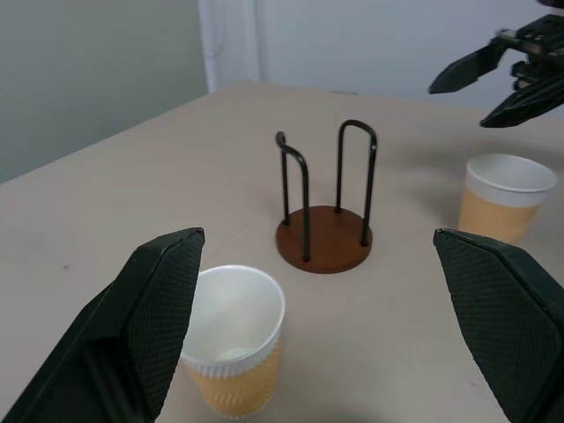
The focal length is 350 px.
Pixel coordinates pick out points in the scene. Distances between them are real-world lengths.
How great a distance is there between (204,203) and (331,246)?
0.618 feet

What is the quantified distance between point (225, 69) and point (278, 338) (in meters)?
0.964

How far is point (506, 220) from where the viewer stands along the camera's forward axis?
0.313 m

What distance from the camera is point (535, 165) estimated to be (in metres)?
0.318

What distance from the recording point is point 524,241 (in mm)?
358

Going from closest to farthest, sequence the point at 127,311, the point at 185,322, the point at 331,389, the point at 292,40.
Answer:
the point at 127,311 → the point at 185,322 → the point at 331,389 → the point at 292,40

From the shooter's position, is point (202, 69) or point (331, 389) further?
point (202, 69)

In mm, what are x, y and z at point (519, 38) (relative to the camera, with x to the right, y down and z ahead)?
(196, -146, 285)

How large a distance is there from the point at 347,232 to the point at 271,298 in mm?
175

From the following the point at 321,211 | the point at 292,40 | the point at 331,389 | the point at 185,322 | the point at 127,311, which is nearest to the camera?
the point at 127,311

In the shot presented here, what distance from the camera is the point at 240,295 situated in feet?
0.789

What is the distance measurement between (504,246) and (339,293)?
0.252 metres

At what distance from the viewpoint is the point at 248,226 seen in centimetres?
41.3

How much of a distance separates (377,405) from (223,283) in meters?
0.137

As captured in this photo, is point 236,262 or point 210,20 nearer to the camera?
point 236,262

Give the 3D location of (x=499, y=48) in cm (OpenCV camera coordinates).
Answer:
(19.5, -14.9, 31.0)

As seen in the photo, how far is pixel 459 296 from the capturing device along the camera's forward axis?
90 millimetres

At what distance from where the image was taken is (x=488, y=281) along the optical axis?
0.077 metres

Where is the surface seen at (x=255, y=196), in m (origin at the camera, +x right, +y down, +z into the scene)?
(-0.037, -0.023, 0.462)

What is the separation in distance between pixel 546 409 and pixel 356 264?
28.5 centimetres

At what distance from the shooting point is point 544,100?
0.836 ft

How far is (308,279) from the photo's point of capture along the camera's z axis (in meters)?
0.338

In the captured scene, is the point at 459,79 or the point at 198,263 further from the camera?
the point at 459,79
